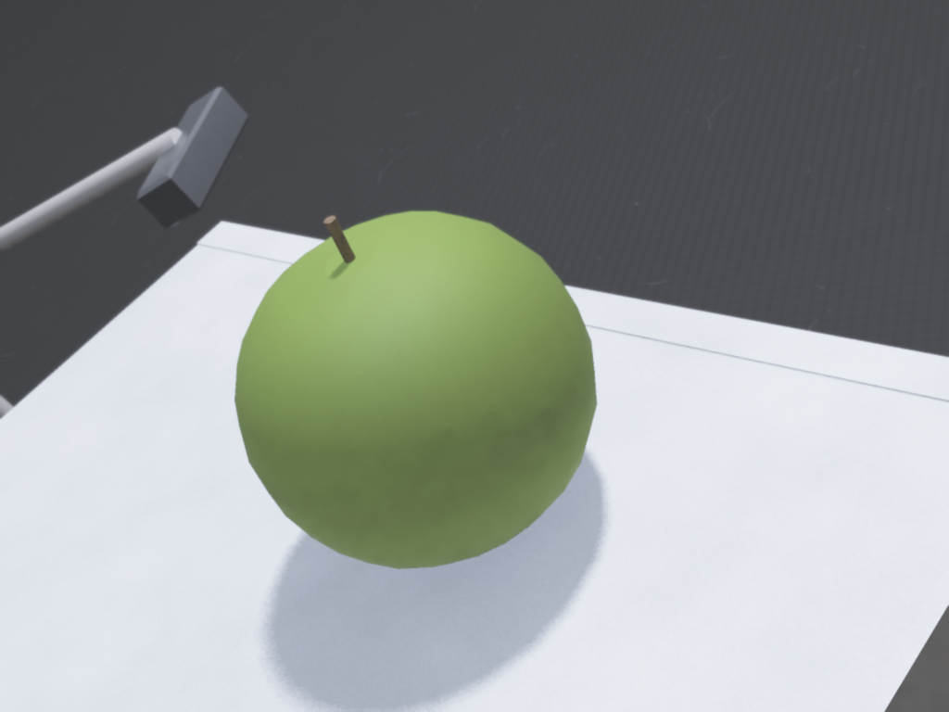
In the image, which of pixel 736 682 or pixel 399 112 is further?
pixel 399 112

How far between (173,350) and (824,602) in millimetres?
234

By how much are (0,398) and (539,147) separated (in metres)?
0.503

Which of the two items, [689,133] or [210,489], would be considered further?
[689,133]

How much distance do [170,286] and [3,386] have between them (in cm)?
80.1

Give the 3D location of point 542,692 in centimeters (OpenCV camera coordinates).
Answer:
(1.4, 6.7, 27.9)

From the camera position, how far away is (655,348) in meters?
0.349

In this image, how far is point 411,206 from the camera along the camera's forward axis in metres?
1.187

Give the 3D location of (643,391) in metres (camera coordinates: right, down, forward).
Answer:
(0.041, 0.009, 0.338)

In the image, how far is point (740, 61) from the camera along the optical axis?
1.171 m

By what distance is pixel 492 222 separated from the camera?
1118 mm

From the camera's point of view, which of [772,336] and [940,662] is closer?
[940,662]

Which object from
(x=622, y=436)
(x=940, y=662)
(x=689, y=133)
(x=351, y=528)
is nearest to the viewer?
(x=940, y=662)

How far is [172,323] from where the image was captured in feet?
1.465

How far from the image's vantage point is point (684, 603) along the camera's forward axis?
283 mm

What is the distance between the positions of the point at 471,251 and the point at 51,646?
151 millimetres

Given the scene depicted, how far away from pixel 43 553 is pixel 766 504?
196 millimetres

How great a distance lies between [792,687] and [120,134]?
139.6 cm

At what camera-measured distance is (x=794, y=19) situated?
46.97 inches

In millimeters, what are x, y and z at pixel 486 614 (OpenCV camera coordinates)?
(2, 55, 301)

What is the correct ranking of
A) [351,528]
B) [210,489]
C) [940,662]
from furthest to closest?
[210,489] > [351,528] > [940,662]

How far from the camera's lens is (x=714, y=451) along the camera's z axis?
12.33 inches

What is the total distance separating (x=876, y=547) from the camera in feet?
0.906
